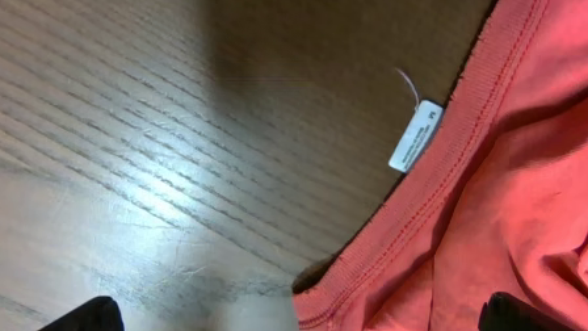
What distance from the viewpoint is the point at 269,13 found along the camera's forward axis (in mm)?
163

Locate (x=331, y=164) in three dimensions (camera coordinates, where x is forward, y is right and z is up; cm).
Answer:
(18.5, 1.6, 0.0)

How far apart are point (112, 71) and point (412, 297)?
0.535 feet

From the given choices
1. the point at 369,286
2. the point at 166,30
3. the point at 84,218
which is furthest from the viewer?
the point at 369,286

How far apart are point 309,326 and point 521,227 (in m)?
0.11

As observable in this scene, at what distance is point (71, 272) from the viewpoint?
19.1cm

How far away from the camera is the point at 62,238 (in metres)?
0.18

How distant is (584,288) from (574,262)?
1.8 centimetres

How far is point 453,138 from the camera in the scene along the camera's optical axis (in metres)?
0.18

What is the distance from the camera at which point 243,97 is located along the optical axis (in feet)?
0.56

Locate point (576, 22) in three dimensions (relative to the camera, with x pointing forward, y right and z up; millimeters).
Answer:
(162, 110, 55)

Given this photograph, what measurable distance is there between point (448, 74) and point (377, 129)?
0.121 ft

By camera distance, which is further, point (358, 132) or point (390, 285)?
point (390, 285)

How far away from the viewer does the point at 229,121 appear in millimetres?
175

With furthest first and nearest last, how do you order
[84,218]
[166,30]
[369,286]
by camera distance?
[369,286] → [84,218] → [166,30]

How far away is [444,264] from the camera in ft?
0.61

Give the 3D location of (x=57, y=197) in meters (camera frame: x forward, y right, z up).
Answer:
(0.179, -0.099, -0.013)

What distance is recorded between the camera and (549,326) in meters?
0.07

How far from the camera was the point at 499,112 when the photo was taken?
0.17m

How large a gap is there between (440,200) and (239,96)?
3.89 inches

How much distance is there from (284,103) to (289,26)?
3.0 cm

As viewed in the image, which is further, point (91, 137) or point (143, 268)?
point (143, 268)

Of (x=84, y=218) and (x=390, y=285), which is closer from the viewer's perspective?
(x=84, y=218)
